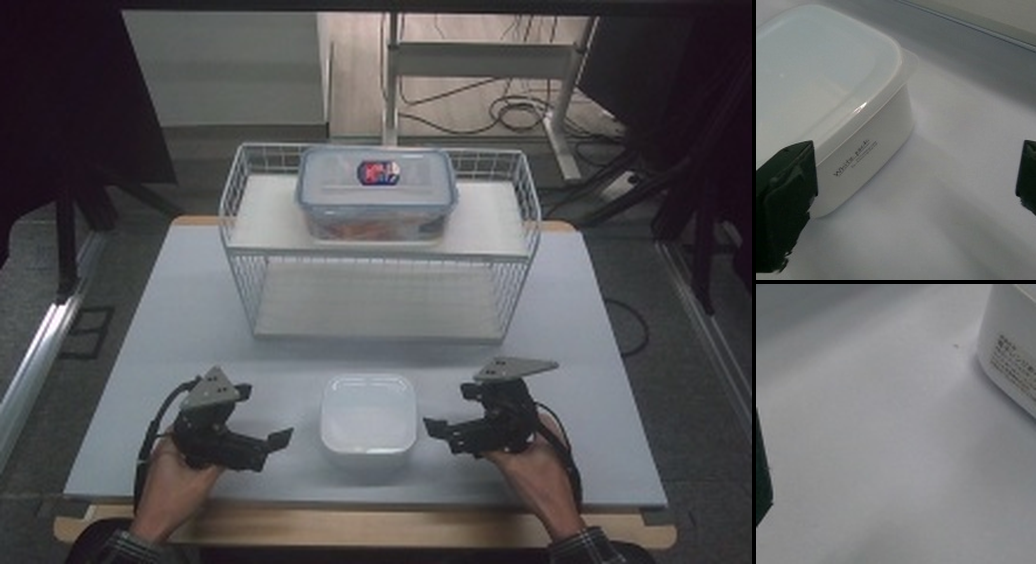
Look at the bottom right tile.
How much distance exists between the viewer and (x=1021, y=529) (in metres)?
0.150

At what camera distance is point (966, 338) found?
20.6 cm

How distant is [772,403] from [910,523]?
76 mm

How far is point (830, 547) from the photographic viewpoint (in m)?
0.141

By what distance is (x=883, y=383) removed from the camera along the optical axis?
185 mm

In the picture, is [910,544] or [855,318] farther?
[855,318]

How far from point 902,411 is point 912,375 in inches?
0.83

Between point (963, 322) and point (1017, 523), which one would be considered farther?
point (963, 322)

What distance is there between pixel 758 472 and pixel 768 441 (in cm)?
7.5

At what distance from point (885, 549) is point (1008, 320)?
98 mm

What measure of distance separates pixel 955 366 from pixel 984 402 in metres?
0.024

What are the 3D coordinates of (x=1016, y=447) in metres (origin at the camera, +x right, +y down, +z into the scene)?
(0.051, 0.010, 0.170)

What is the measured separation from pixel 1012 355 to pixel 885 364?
2.29 inches

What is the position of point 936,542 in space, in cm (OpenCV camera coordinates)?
(1.5, 4.2, 14.5)

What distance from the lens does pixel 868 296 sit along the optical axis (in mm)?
218

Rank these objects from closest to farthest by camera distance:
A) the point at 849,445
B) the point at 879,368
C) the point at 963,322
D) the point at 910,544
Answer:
the point at 910,544, the point at 849,445, the point at 879,368, the point at 963,322

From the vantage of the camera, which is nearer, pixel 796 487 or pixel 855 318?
pixel 796 487

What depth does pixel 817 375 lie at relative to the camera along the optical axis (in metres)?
0.185

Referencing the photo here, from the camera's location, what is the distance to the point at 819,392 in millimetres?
179

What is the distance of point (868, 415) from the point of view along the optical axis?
0.573 feet

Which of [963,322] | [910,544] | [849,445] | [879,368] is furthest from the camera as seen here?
[963,322]

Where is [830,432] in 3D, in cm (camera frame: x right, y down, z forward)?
(-2.6, 0.4, 16.8)

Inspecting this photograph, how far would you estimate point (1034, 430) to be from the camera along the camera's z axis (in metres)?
0.177
